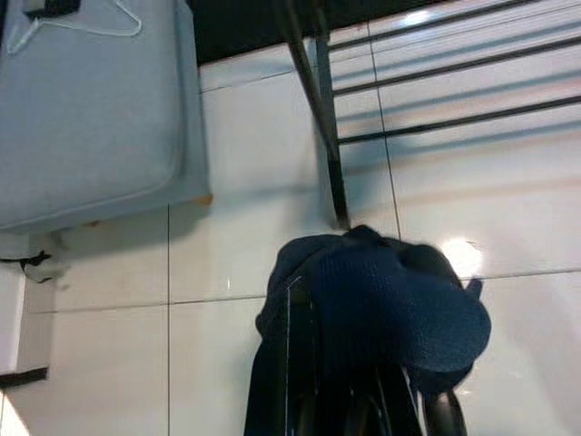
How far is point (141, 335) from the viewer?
91.5cm

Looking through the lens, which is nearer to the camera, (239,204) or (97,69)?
(97,69)

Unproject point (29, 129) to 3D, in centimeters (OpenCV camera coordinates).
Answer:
(-47.5, -16.1, 65.5)

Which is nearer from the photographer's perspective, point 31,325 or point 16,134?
point 16,134

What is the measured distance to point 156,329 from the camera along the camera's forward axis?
2.985ft

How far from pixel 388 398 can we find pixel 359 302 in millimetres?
21

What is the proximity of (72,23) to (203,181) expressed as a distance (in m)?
0.378

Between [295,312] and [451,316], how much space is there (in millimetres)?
39

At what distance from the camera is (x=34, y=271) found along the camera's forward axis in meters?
0.923

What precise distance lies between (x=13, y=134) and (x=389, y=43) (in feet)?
2.656

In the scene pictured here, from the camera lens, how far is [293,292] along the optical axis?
0.089m

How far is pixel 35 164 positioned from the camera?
0.635 meters

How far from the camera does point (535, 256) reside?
0.714 meters

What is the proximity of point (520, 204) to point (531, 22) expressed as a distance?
40.2 cm

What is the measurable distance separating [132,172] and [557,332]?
31.98 inches

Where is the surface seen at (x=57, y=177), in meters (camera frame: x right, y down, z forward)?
(-0.400, -0.070, 0.618)

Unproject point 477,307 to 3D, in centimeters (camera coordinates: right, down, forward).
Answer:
(5.2, 2.5, 10.2)

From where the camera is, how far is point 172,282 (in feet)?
3.049

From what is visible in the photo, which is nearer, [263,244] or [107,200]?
[107,200]

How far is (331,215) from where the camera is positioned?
84.8 centimetres

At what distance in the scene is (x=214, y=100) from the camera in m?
0.998
